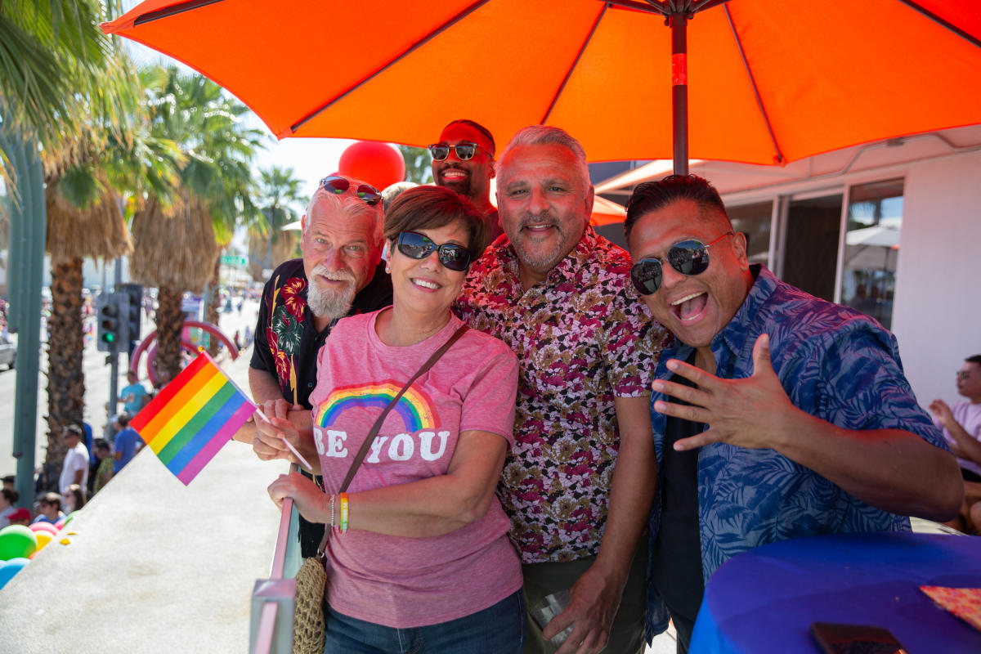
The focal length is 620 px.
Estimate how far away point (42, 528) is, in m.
6.777
